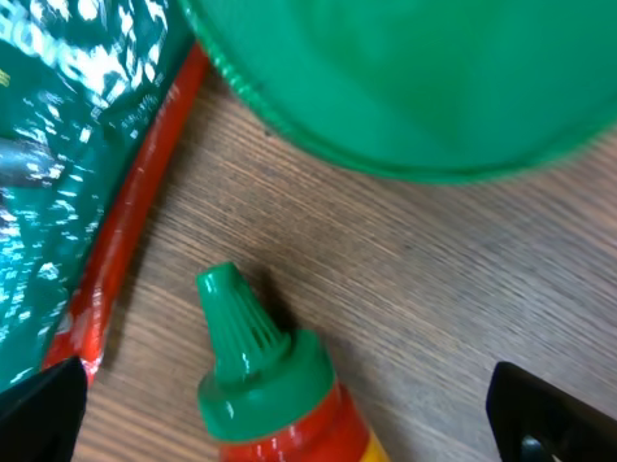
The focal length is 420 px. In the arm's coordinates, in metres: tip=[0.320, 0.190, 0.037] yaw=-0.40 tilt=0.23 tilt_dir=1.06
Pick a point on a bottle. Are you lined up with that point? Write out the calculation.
Bottle: at (281, 415)
Where the gripper would land: (284, 340)
Gap right in the image ≈ -0.001 m
Gap up in the image ≈ -0.016 m
Image right, in the arm's axes = (cos(yaw), sin(yaw)) = (cos(-0.40), sin(-0.40)) = (0.921, -0.389)
Image up, in the arm's axes = (-sin(yaw), cos(yaw)) = (0.389, 0.921)
Move = gap right * image right + gap up * image up = -0.001 * (0.921, -0.389) + (-0.016) * (0.389, 0.921) = (-0.007, -0.014) m
New position = tip + move = (0.320, 0.190) + (-0.007, -0.014) = (0.313, 0.176) m
Distance to move = sqrt((-0.007)^2 + (-0.014)^2) = 0.016 m
Lined up (within 0.02 m)? 0.016 < 0.02, so yes
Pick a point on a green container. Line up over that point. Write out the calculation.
Green container: at (428, 87)
Where the gripper would land: (284, 340)
Gap right in the image ≈ 0.043 m
Gap up in the image ≈ 0.069 m
Image right, in the arm's axes = (cos(yaw), sin(yaw)) = (cos(-0.40), sin(-0.40)) = (0.921, -0.389)
Image up, in the arm's axes = (-sin(yaw), cos(yaw)) = (0.389, 0.921)
Move = gap right * image right + gap up * image up = 0.043 * (0.921, -0.389) + 0.069 * (0.389, 0.921) = (0.066, 0.047) m
New position = tip + move = (0.320, 0.190) + (0.066, 0.047) = (0.386, 0.237) m
Distance to move = sqrt(0.066^2 + 0.047^2) = 0.081 m
Lined up before the move (within 0.02 m)? 0.081 >= 0.02, so no
